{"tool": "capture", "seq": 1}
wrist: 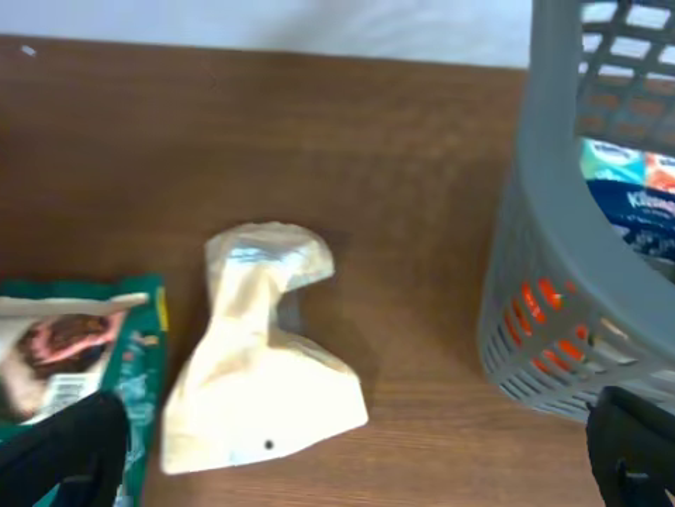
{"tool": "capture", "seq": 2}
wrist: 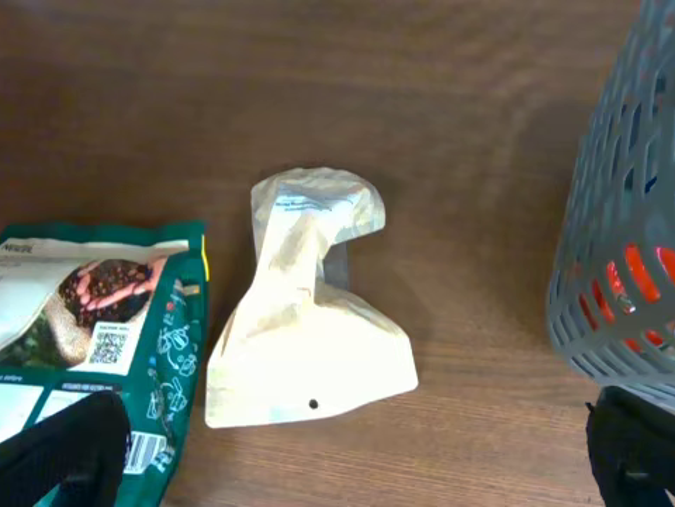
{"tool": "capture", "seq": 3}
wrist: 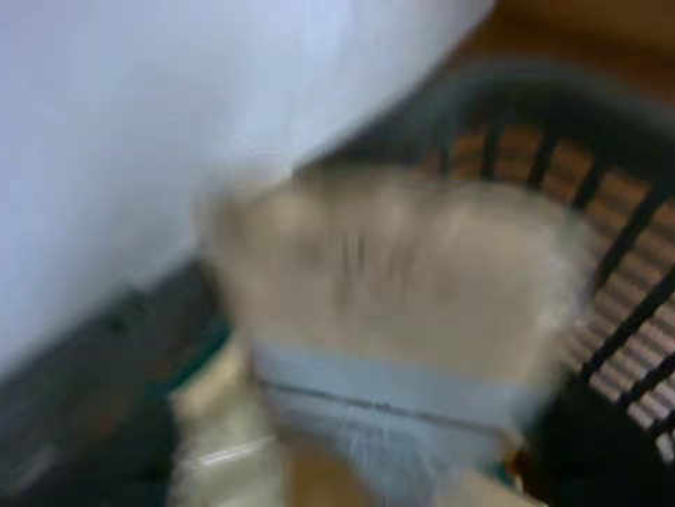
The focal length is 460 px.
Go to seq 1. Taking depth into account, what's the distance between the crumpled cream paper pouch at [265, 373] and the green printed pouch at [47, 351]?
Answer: 6.0in
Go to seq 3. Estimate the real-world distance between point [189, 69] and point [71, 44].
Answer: 3.7in
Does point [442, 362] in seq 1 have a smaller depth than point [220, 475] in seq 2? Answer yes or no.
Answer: No
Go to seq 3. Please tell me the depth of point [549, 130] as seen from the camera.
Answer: 10.3in
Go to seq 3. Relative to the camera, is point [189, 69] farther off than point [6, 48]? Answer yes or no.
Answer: Yes
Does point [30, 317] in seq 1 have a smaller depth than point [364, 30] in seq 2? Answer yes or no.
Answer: Yes
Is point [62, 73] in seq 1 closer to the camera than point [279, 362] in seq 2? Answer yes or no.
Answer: No
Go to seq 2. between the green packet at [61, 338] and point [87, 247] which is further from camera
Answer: Point [87, 247]
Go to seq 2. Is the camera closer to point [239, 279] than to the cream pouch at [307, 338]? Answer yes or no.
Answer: No
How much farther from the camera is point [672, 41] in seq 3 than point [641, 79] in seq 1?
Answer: 13.8in
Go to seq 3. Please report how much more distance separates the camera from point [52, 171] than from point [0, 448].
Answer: 5.7in
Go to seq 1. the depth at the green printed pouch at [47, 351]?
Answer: 13.1in
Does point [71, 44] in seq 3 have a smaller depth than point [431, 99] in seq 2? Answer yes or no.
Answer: Yes
